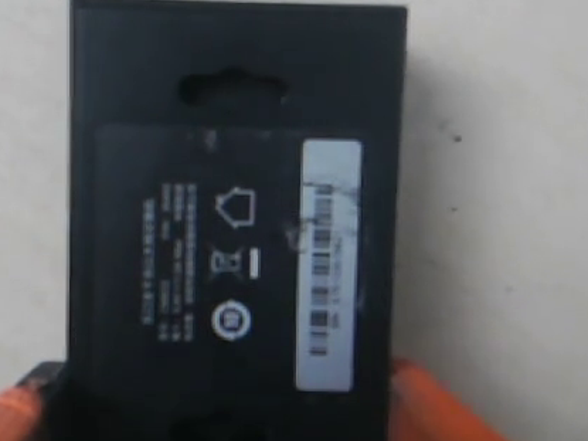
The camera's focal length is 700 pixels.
Query: Give me the depth of the surface at <240, 29>.
Result: 10.7cm.
Query: In the actual world, the surface at <156, 21> is how far from the surface at <546, 160>?
Result: 8.0cm.
Query: Next, the distance between the surface at <258, 31> and the surface at <84, 211>.
Result: 3.9cm.
Query: Say how far the surface at <282, 126> is from the surface at <240, 29>.
Result: 1.6cm.
Query: The surface at <546, 160> or the surface at <156, 21>: which one is nearer the camera?
Result: The surface at <156, 21>.
Query: How far away from the viewer does the surface at <258, 31> sit?
Result: 10.7cm.
